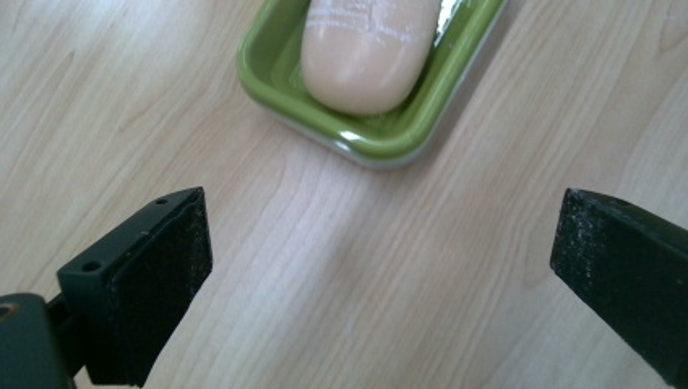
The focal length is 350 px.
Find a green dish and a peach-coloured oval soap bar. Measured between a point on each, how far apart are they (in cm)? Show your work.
Green dish: pixel (383, 140), depth ≈ 14.2 cm
Peach-coloured oval soap bar: pixel (369, 36), depth ≈ 14.6 cm
Gap across the image ≈ 4.4 cm
Depth gap = 14.6 - 14.2 = 0.4 cm
Total distance = sqrt(gap across the image^2 + depth gap^2) = sqrt(4.4^2 + 0.4^2) = 4.4 cm
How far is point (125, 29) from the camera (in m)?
0.210
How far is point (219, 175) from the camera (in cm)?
18.8
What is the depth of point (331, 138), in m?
0.149
